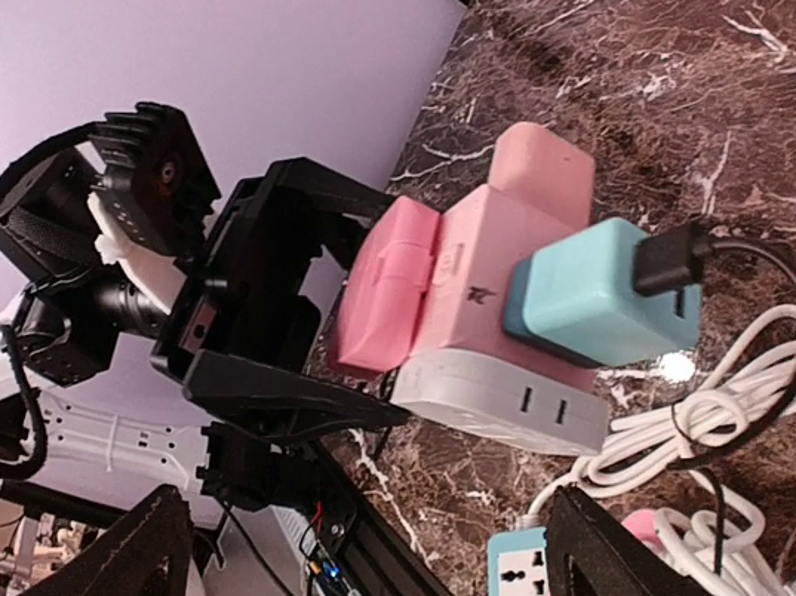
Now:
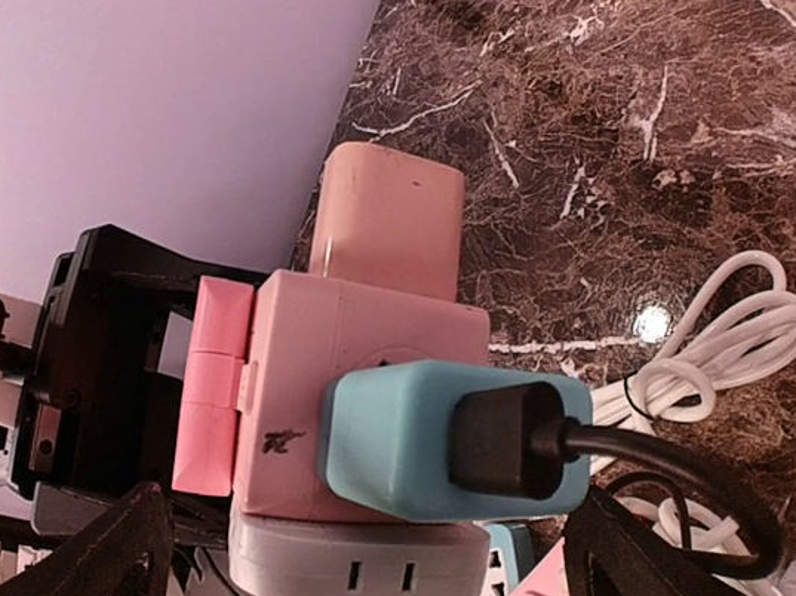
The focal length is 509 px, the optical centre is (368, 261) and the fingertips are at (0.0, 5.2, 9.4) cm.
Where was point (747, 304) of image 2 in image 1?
[781, 350]
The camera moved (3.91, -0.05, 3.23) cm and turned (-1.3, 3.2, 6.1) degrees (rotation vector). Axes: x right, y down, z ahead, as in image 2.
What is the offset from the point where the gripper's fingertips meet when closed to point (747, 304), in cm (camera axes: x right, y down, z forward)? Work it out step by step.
Same point in image 1: (781, 350)
Lens distortion: too large to triangulate
Estimated depth ≈ 18.2 cm
Right of the camera ≈ 16.8 cm
Down from the camera ≈ 1.9 cm
Offset = (right, down, depth) - fingertips = (16.8, 1.9, 18.2) - (0.0, 5.2, 9.4) = (16.8, -3.3, 8.8) cm
Between the fingers? no
